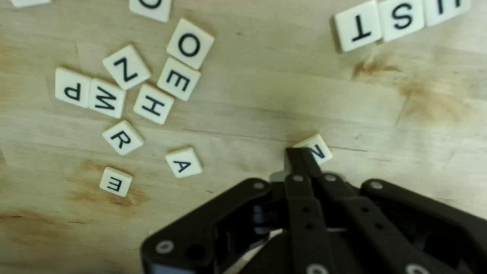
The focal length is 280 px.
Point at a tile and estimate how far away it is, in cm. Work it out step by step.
Location: (191, 42)
Opposite edges: (173, 34), (207, 53)
Apparent span = sqrt((207 - 173)^2 + (53 - 34)^2) = 39 px
Actual span ≈ 1.9 cm
Distance = focal length * actual span / apparent span = 280 * 1.9 / 39 = 13.6 cm
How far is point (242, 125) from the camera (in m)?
0.17
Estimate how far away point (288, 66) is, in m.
0.15
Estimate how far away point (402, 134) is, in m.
0.17
